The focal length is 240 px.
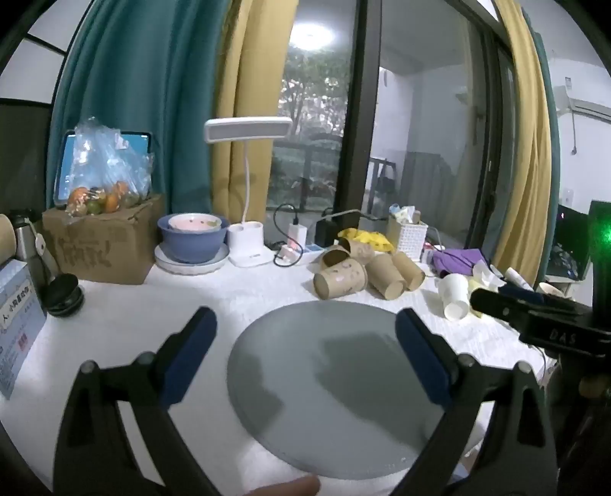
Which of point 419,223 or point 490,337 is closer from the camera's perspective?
point 490,337

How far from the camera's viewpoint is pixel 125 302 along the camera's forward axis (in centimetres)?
30.4

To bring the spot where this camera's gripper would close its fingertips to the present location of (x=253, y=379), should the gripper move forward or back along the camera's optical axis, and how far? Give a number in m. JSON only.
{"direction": "forward", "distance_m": 0.104}

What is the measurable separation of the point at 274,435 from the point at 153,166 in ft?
1.980

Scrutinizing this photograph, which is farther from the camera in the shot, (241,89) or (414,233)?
(414,233)

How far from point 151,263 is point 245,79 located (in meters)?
0.451

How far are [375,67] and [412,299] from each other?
27.65 inches

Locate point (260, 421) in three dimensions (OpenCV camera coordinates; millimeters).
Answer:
(-44, 174, 182)

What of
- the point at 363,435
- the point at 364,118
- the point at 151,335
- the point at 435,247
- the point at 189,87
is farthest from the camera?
the point at 435,247

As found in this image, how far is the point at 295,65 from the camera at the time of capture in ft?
1.835

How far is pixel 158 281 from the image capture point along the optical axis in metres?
0.391

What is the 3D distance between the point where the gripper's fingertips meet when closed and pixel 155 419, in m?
0.098

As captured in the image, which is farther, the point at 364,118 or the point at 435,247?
the point at 435,247

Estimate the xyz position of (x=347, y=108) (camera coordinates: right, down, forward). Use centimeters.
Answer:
(14.3, -45.4, 66.1)

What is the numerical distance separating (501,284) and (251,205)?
2.099 feet

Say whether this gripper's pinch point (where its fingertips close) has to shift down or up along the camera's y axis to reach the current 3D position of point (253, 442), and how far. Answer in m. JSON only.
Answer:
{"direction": "down", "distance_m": 0.150}

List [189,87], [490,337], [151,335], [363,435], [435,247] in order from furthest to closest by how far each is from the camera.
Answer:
[435,247], [189,87], [490,337], [151,335], [363,435]

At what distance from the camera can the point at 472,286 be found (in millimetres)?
425

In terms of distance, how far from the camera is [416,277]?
462mm

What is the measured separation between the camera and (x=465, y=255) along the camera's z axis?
0.628 m

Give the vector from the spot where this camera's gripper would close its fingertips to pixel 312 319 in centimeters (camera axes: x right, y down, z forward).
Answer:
(1.4, 8.2, 23.9)

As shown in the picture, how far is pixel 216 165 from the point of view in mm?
491

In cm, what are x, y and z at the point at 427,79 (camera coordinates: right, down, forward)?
(51.4, -69.9, 68.2)

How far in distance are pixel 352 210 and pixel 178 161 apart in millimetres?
521

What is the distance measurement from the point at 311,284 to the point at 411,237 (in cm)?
34.7

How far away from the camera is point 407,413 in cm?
20.0

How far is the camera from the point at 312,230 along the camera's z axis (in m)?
0.633
